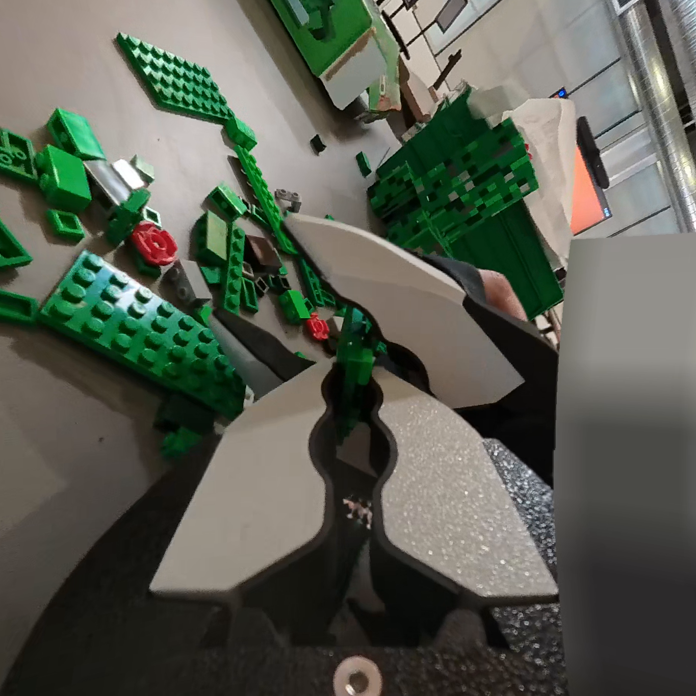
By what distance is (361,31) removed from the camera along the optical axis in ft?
1.462

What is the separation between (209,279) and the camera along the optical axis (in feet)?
0.578

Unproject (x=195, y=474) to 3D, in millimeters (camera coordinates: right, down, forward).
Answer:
(-31, 27, 82)

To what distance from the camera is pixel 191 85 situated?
23.7cm

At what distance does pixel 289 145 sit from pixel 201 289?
0.213m

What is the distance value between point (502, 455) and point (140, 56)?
9.23 inches

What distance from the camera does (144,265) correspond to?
15.1 centimetres

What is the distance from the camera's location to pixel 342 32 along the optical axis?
0.450 meters

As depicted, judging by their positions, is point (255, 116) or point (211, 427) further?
point (255, 116)

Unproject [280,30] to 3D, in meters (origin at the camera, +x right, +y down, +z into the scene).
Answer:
(-0.065, -0.305, 0.448)

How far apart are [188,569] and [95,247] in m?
0.119

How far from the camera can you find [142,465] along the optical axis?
0.117 m

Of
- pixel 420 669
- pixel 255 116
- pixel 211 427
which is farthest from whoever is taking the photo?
pixel 255 116

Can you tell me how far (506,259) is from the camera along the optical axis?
0.550m

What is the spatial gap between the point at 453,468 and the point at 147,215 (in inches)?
5.94

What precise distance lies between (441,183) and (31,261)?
1.209 feet

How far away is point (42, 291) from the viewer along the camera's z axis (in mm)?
120

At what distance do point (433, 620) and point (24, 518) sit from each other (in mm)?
91

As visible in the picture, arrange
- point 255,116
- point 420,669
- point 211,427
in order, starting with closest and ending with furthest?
point 420,669
point 211,427
point 255,116

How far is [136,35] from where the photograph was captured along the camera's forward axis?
0.737ft

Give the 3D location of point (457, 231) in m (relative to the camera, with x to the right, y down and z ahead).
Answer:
(0.115, -0.116, 0.444)
